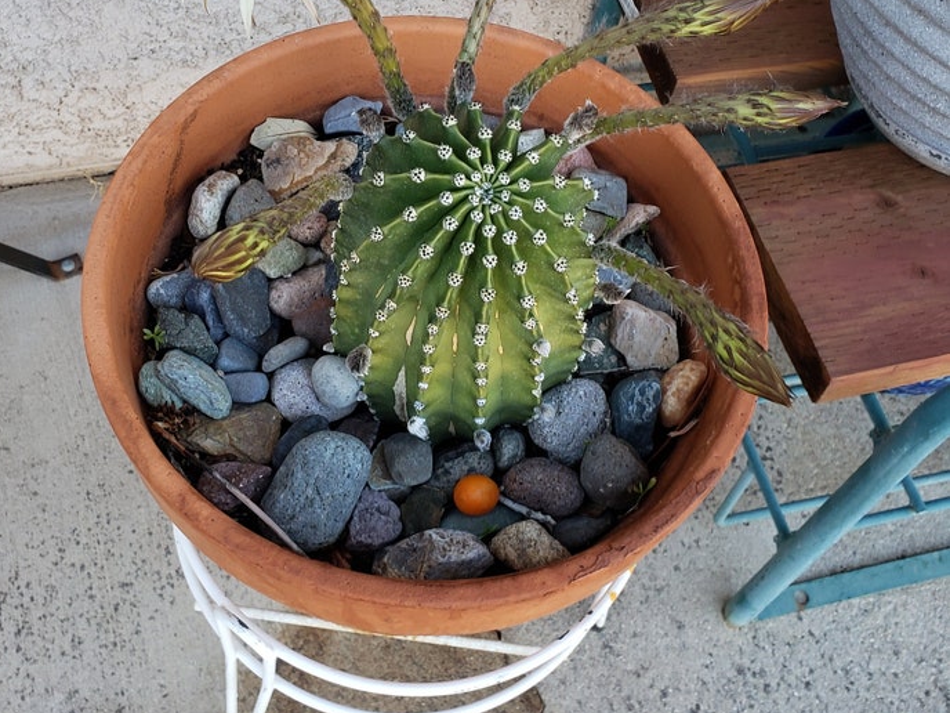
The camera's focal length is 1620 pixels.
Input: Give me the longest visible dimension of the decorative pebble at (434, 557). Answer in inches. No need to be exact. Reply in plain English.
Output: The physical length of the decorative pebble at (434, 557) comes to roughly 3 inches.
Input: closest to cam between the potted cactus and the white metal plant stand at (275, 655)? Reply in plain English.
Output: The nearer to the camera, of the potted cactus and the white metal plant stand at (275, 655), is the potted cactus.
